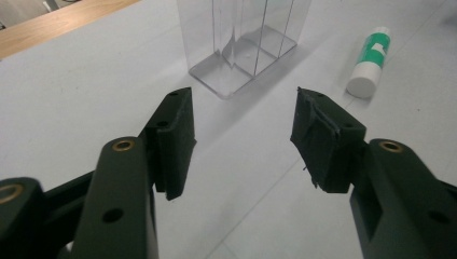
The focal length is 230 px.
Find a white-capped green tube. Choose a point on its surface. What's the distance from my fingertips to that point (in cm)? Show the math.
Where the fingertips would meet: at (238, 119), depth ≈ 10.8 cm
White-capped green tube: at (362, 83), depth ≈ 22.0 cm
Ahead = object depth − fingertip depth = 22.0 − 10.8 = 11.2 cm
Right of the fingertips ≈ 12.2 cm
Down from the fingertips ≈ -3.9 cm
Straight-line distance = √(ahead² + right² + down²) = √(11.2² + 12.2² + (-3.9)²) = 17.0 cm
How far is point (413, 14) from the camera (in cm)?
32.1
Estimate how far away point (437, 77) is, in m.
0.252
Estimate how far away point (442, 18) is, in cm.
31.6
